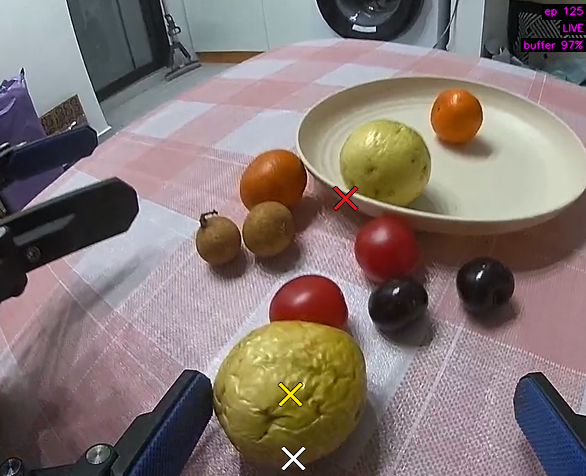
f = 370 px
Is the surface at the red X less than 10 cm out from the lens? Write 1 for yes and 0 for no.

0

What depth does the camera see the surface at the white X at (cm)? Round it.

9 cm.

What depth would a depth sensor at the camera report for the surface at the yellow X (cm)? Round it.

9 cm.

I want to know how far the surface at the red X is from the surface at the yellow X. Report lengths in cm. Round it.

11 cm.

